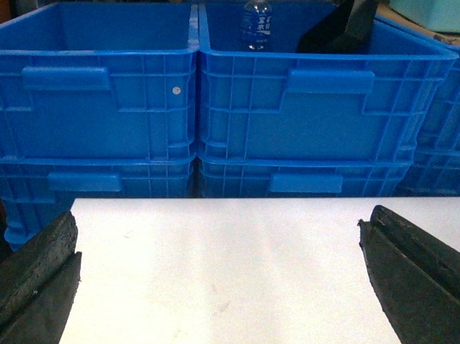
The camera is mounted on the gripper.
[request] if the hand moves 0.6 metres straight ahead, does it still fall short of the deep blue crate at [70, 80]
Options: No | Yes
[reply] No
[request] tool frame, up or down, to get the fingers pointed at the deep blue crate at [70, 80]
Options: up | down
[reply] down
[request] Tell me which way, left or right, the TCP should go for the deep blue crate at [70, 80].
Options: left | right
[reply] left
